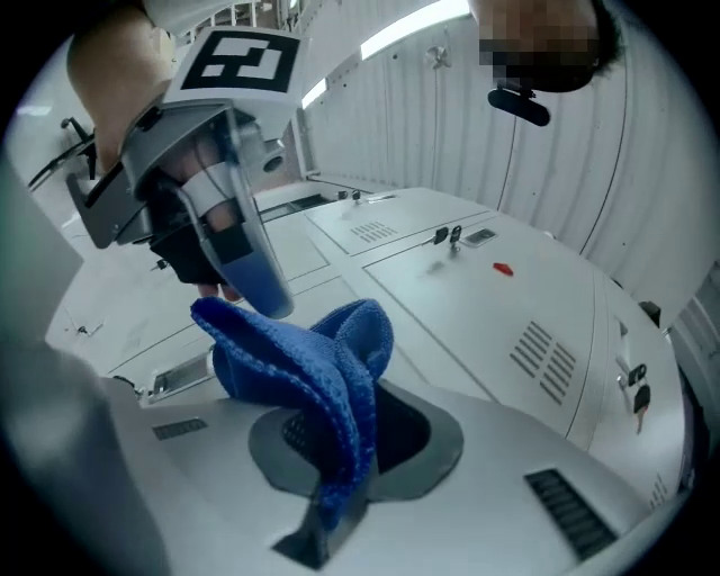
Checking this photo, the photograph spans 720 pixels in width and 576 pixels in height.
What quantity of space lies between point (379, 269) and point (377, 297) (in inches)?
1.88

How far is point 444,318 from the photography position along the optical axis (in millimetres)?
145

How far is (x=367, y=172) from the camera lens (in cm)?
226.6

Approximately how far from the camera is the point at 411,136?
1.468 metres

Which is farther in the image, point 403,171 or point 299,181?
point 299,181

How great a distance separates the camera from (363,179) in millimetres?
2391

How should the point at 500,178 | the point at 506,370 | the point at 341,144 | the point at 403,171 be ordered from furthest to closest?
the point at 341,144 → the point at 403,171 → the point at 500,178 → the point at 506,370

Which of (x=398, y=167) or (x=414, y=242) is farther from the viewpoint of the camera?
(x=398, y=167)

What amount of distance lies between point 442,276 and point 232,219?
201 millimetres

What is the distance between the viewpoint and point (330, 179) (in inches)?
113.50

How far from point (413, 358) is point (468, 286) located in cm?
11.2

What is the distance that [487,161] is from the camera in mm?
1021

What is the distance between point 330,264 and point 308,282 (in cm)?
4.2

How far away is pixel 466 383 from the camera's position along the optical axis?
10.1 centimetres

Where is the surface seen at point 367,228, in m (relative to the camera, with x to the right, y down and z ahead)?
(0.012, -0.106, 0.299)

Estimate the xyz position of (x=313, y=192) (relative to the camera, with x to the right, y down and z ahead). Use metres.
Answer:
(-1.005, -1.994, 3.260)

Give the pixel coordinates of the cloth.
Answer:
(306, 377)

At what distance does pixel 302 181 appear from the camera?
10.889 ft
